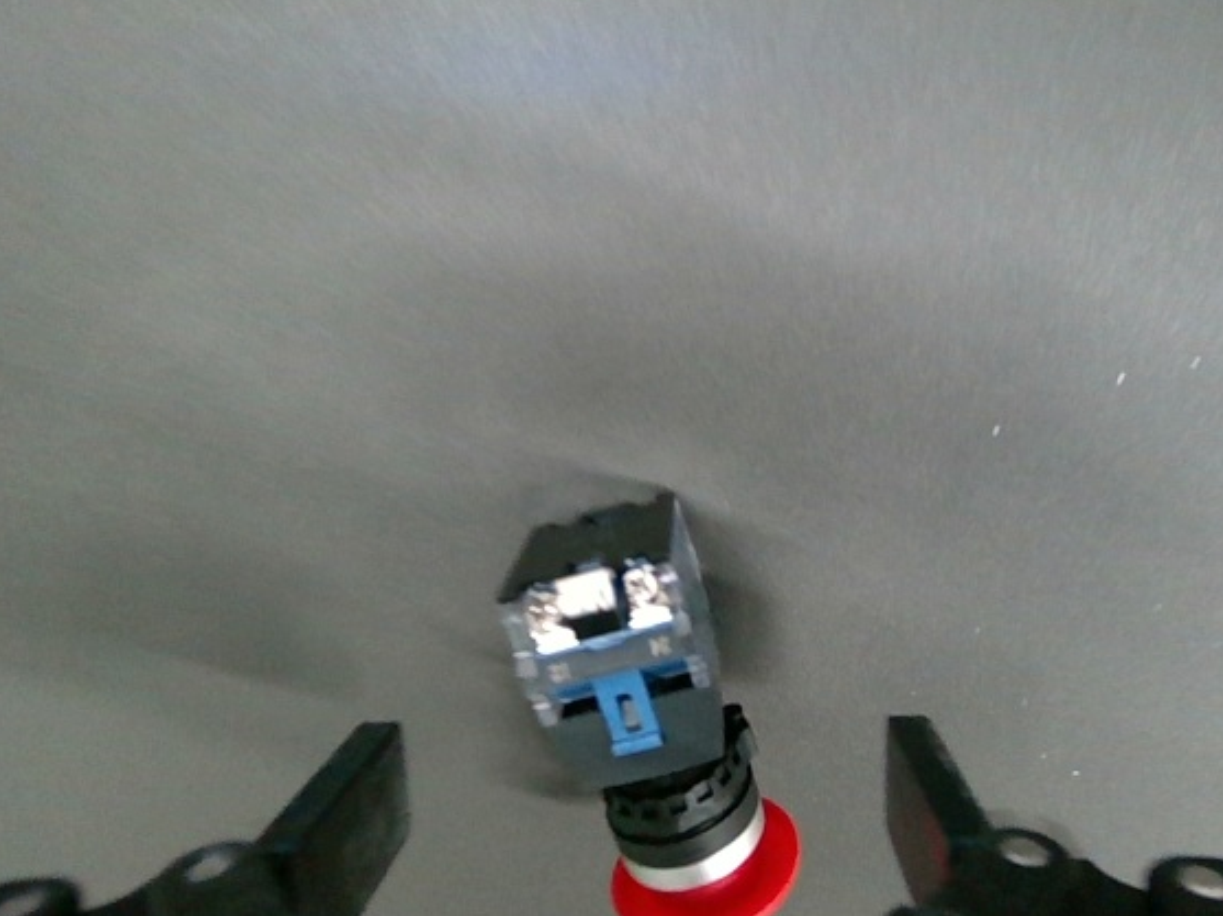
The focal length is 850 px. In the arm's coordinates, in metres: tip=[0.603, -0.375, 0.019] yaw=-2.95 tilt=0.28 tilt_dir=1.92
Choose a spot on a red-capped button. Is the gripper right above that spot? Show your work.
Red-capped button: pixel (655, 743)
Where the gripper would land: (649, 777)
Offset right in the image ≈ 0.002 m
Offset up in the image ≈ 0.019 m
Image right, in the arm's axes = (cos(yaw), sin(yaw)) = (cos(-2.95), sin(-2.95)) = (-0.982, -0.190)
Image up, in the arm's axes = (-sin(yaw), cos(yaw)) = (0.190, -0.982)
Move = offset right × image right + offset up × image up = 0.002 × (-0.982, -0.190) + 0.019 × (0.190, -0.982) = (0.002, -0.019) m
Target = tip + move = (0.603, -0.375) + (0.002, -0.019) = (0.605, -0.394) m
Distance to move = √(0.002² + (-0.019)²) = 0.019 m
Lined up (within 0.02 m)? 0.019 < 0.02, so yes
